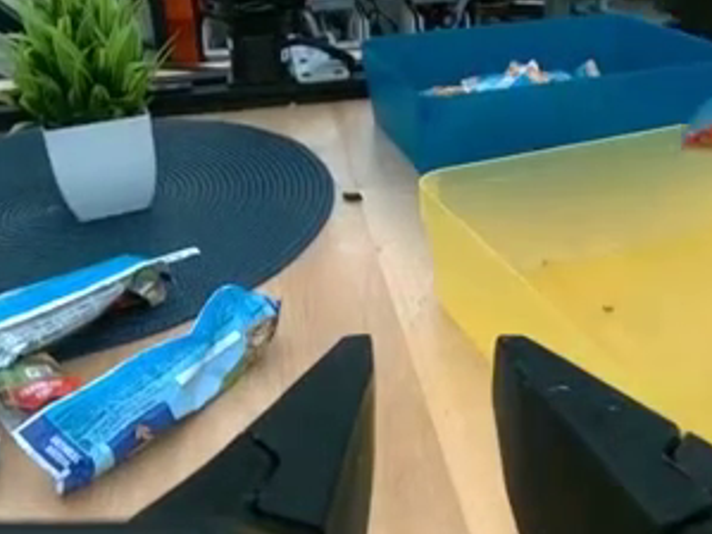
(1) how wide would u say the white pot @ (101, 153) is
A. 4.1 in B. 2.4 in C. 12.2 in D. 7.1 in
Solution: B. 2.4 in
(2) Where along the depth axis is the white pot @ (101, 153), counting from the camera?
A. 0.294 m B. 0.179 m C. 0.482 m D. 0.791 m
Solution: C. 0.482 m
